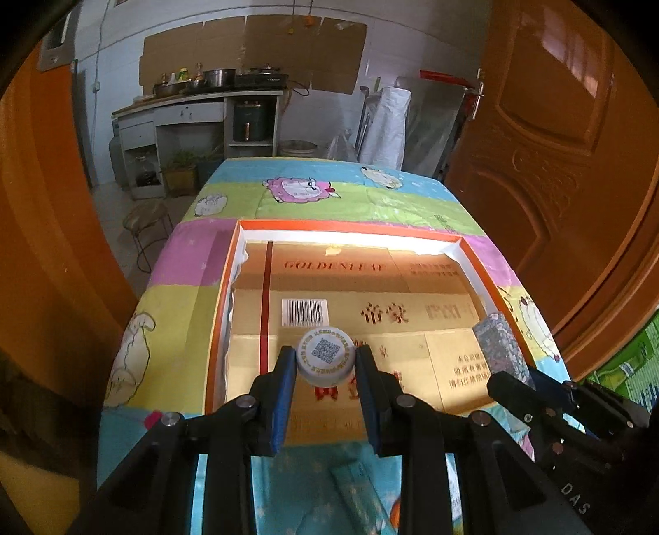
Q: Taking the round white plastic cap at column 325, row 357 as the closer one, how much farther is the shallow tray at column 222, row 312?
A: 81 millimetres
Q: please estimate depth for the tall slim box at column 500, row 345
A: 126 millimetres
Q: Of the spot at column 180, row 395 and the spot at column 148, row 304, which has the smaller depth?
A: the spot at column 180, row 395
Q: Camera distance of the spot at column 495, row 178?
A: 676 millimetres
Q: i need the depth for the spot at column 277, row 212
A: 350 millimetres
Q: which is nearer, the spot at column 468, row 408 or the spot at column 410, row 413
A: the spot at column 410, row 413
Q: Report the depth value at the spot at column 440, row 339.
A: 232 millimetres
